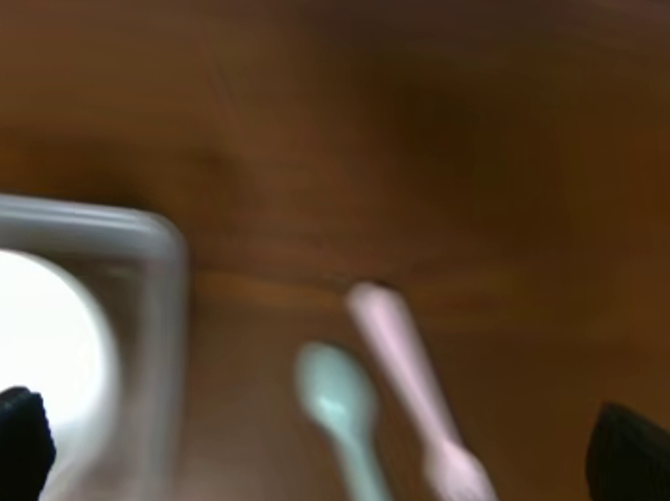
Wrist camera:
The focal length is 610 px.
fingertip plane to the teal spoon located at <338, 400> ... 21.6 centimeters.
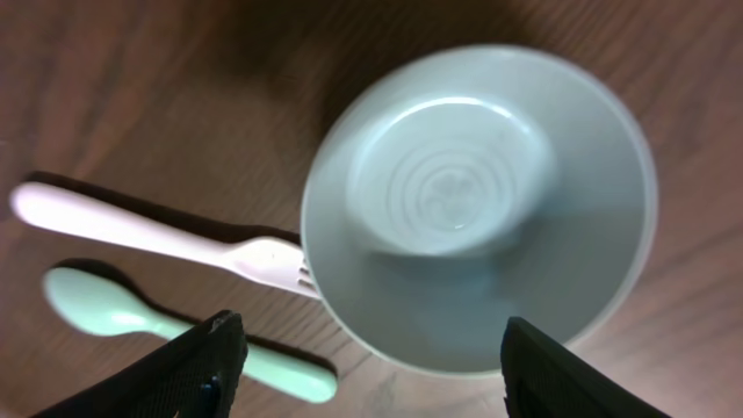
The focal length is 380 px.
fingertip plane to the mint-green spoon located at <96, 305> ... 8.2 centimeters.
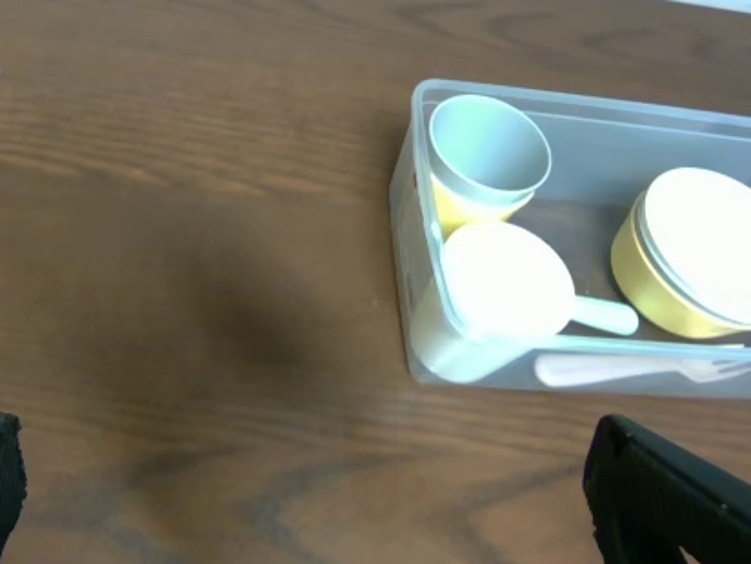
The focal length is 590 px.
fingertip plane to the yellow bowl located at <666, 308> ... 25.9 centimeters.
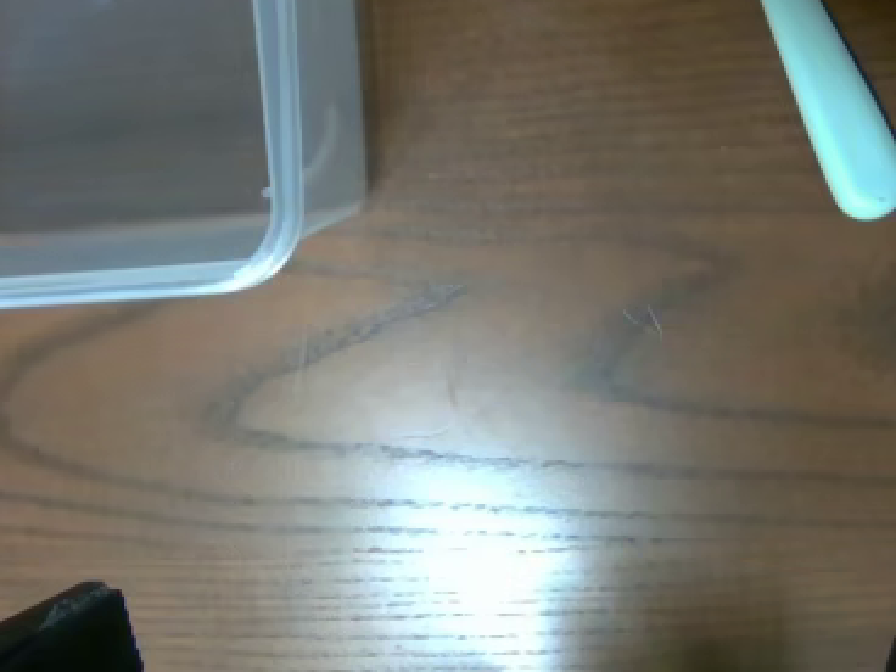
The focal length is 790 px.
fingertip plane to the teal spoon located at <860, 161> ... 16.9 centimeters.
